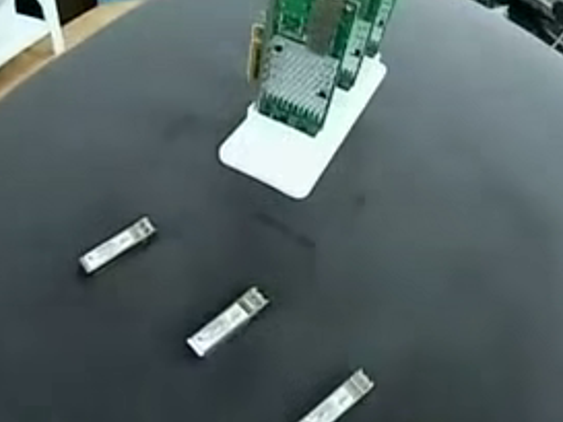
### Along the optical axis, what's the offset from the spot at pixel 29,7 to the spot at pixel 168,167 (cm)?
-118.1 cm

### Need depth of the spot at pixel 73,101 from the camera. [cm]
36.8 cm

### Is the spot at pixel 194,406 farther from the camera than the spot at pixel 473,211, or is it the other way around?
the spot at pixel 473,211

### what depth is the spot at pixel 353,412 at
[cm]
24.7 cm

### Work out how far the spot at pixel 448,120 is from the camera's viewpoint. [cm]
44.1 cm

